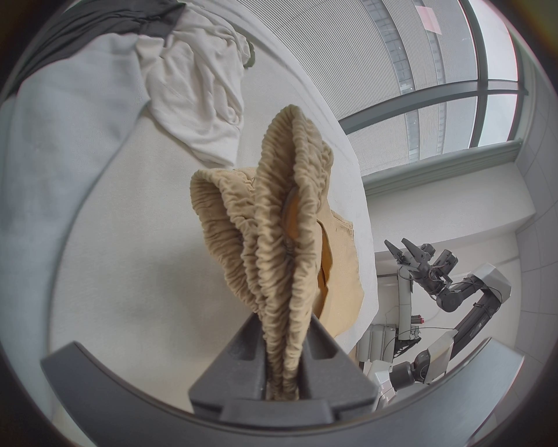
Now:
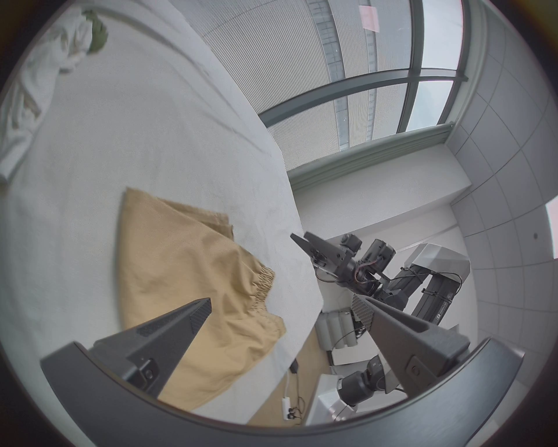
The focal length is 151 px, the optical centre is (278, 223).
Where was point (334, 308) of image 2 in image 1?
[381, 322]
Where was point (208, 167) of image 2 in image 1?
[330, 178]
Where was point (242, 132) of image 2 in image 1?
[337, 145]
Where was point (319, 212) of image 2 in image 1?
[386, 221]
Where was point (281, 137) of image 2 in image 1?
[357, 145]
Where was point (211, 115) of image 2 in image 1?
[322, 133]
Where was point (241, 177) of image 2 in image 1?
[343, 186]
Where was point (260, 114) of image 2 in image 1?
[338, 122]
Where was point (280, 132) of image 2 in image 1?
[356, 140]
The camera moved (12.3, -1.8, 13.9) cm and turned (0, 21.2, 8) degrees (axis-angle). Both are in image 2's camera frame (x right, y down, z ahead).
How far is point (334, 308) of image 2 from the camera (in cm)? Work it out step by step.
Match in image 1: (381, 322)
Lens distortion: too large to triangulate
Depth: about 216.8 cm
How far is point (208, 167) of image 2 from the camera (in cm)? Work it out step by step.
Match in image 1: (330, 178)
Lens distortion: too large to triangulate
Depth: about 29.9 cm
